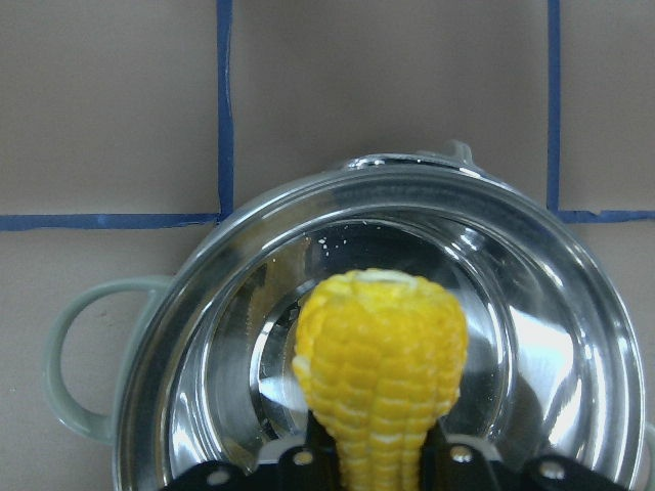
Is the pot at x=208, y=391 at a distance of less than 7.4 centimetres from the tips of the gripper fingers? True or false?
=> False
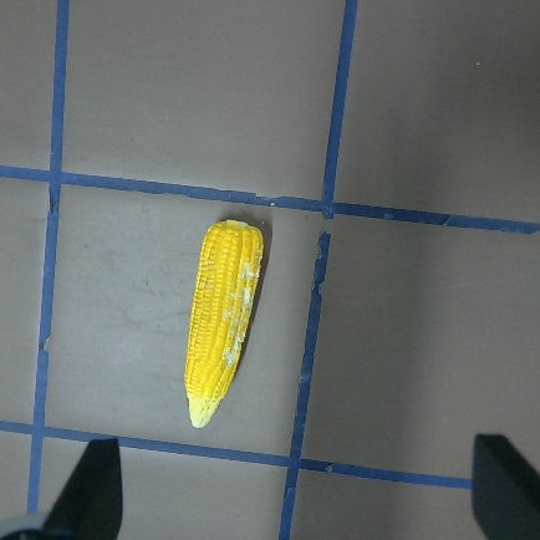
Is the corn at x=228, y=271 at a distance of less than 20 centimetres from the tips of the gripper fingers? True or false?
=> False
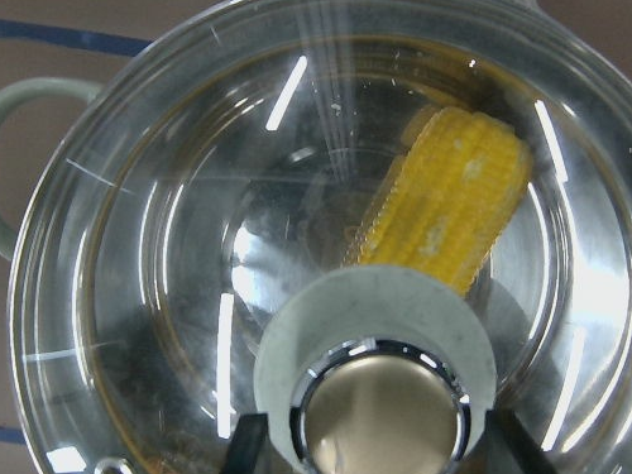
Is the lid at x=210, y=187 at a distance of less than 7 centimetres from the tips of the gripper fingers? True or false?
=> False
